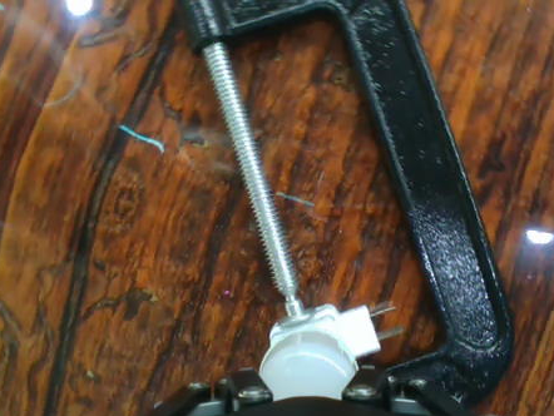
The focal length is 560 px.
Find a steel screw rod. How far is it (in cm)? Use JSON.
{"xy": [251, 157], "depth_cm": 34.0}
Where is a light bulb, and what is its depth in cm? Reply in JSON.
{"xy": [307, 364], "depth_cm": 22.7}
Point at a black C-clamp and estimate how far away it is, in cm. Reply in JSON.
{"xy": [446, 263], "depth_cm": 34.8}
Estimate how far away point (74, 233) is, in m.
0.37
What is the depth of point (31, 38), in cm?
36.4
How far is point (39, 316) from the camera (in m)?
0.37
